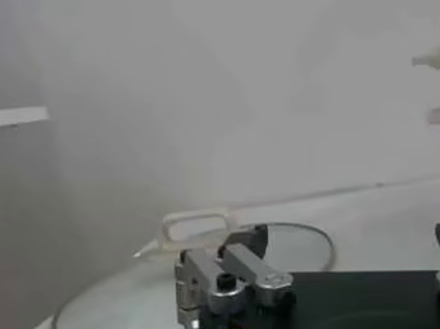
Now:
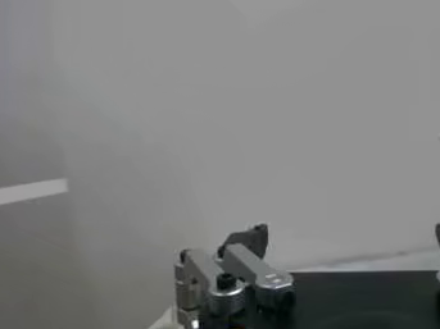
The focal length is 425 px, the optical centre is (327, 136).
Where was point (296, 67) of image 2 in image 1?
[276, 0]
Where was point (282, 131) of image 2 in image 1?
[263, 65]
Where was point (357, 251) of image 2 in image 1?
[336, 183]
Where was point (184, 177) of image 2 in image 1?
[165, 111]
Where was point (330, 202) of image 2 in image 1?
[310, 136]
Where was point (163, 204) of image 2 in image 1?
[146, 138]
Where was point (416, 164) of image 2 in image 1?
[394, 98]
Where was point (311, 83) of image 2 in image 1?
[291, 17]
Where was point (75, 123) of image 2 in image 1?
[52, 57]
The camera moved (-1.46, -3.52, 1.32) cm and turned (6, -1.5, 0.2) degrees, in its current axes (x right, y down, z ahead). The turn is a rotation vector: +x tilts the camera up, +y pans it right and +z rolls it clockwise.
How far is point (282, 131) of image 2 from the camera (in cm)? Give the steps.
In image 1: (263, 65)
Lens distortion: small
With the camera's turn undone = (263, 65) rotated by (-6, 1.5, -0.2) degrees = (275, 110)
Parallax in y = 110 - 131 = -21 px
Pixels from centre = 110 - 136 = -26 px
Depth = (focal length * move down - pixels from centre * move ahead) / parallax = (425 * (-3.52) - (-26) * 1.32) / (-21) = (-1496 - (-34.32)) / (-21) = -1461.68 / (-21) = 69.6 cm
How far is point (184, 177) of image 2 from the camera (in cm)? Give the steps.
In image 1: (165, 111)
Lens distortion: small
With the camera's turn undone = (165, 111) rotated by (-6, 1.5, -0.2) degrees = (178, 156)
Parallax in y = 156 - 177 = -21 px
Pixels from centre = 156 - 136 = 20 px
Depth = (focal length * move down - pixels from centre * move ahead) / parallax = (425 * (-3.52) - 20 * 1.32) / (-21) = (-1496 - 26.4) / (-21) = -1522.4 / (-21) = 72.5 cm
